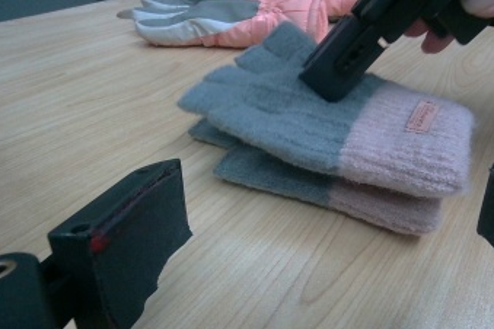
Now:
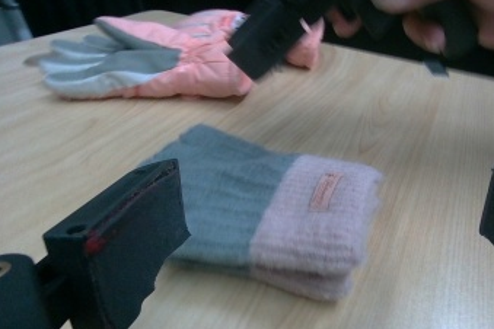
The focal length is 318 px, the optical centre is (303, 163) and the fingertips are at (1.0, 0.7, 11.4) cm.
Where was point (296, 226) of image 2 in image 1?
[393, 142]
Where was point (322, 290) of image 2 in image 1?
[409, 221]
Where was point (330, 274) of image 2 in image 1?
[426, 195]
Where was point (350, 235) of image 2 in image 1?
[456, 159]
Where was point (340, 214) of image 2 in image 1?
[443, 139]
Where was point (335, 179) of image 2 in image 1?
[436, 107]
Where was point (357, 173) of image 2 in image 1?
[457, 108]
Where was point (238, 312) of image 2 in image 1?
[313, 242]
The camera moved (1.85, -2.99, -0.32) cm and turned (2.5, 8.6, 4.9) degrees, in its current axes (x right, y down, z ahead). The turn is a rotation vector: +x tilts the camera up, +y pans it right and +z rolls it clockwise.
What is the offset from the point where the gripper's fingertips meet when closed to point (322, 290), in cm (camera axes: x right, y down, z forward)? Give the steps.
In image 1: (409, 221)
Lens distortion: small
With the camera's turn undone = (409, 221) rotated by (-2.5, -8.6, -4.9) degrees = (364, 226)
Parallax in y = 226 − 290 = -64 px
Pixels from centre = 226 − 163 = 63 px
Depth = (focal length × move down − pixels from centre × move ahead) / parallax = (318 × (-2.99) − 63 × (-0.32)) / (-64) = (-950.82 − (-20.16)) / (-64) = -930.66 / (-64) = 14.5 cm
Right of the camera = (x − centre x) × depth / focal length = (322 − 303) × 14.5 / 318 = 0.9 cm
Down from the camera = (y − centre y) × depth / focal length = (290 − 163) × 14.5 / 318 = 5.8 cm
Offset = (right, down, depth) − fingertips = (0.9, 5.8, 14.5) − (1.0, 0.7, 11.4) = (-0.1, 5.1, 3.1) cm
If I closed now, would that point be between the fingertips? no
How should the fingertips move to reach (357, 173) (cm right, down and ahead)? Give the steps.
In image 1: (457, 108)
Lens distortion: small
With the camera's turn undone = (457, 108) rotated by (-2.5, -8.6, -4.9) degrees = (397, 115)
Parallax in y = 115 − 173 = -58 px
Pixels from centre = 115 − 163 = -48 px
Depth = (focal length × move down − pixels from centre × move ahead) / parallax = (318 × (-2.99) − (-48) × (-0.32)) / (-58) = (-950.82 − 15.36) / (-58) = -966.18 / (-58) = 16.7 cm
Right of the camera = (x − centre x) × depth / focal length = (357 − 303) × 16.7 / 318 = 2.8 cm
Down from the camera = (y − centre y) × depth / focal length = (173 − 163) × 16.7 / 318 = 0.5 cm
Offset = (right, down, depth) − fingertips = (2.8, 0.5, 16.7) − (1.0, 0.7, 11.4) = (1.8, -0.2, 5.3) cm
If I closed now, would that point be between the fingertips? no
